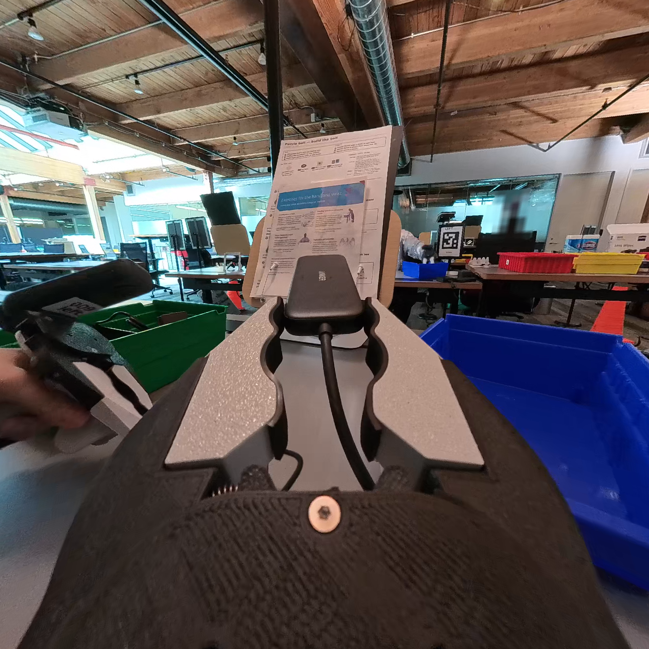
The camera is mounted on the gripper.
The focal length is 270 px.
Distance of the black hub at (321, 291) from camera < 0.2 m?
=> Yes
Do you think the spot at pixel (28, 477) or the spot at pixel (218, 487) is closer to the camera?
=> spot at pixel (218, 487)
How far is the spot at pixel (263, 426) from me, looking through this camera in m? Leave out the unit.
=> 0.07
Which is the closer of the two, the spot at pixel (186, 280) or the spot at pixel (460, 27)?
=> spot at pixel (186, 280)
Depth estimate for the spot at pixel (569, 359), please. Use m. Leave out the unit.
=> 0.38
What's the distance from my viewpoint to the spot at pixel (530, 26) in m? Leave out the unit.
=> 3.07
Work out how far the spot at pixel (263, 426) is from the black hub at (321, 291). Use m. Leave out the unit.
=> 0.09
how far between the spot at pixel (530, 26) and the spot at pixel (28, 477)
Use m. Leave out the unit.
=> 5.20
